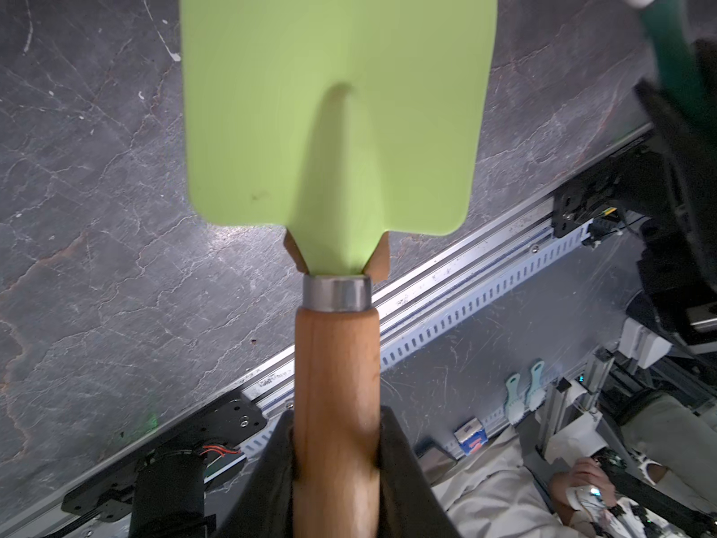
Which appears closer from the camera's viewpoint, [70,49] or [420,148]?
[420,148]

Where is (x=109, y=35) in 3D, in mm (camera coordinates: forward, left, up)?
(139, 127, 111)

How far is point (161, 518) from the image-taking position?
28.4 centimetres

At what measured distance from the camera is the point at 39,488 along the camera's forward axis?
27.1 centimetres

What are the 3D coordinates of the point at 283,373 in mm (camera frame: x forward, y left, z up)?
(326, 83, -106)

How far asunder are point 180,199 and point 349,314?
179mm

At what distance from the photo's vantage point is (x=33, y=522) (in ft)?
0.938

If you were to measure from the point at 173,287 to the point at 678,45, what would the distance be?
0.288 meters

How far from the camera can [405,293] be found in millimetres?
344

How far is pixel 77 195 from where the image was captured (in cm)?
16.7

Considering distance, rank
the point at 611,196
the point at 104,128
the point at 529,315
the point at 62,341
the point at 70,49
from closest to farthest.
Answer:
the point at 70,49, the point at 104,128, the point at 62,341, the point at 611,196, the point at 529,315

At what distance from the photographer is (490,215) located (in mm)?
334

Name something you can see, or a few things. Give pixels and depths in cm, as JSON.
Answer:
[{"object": "hand trowel", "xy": [326, 117], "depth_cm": 6.8}]

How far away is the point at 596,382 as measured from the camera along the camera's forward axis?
761 millimetres

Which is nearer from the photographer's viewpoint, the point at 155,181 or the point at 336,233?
the point at 336,233

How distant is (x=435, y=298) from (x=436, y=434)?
0.343m

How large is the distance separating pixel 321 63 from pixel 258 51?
0.045 ft

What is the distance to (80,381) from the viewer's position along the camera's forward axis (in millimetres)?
232
